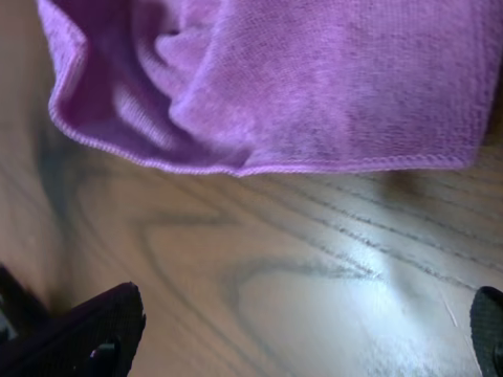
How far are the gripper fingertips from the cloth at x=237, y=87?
around 106mm
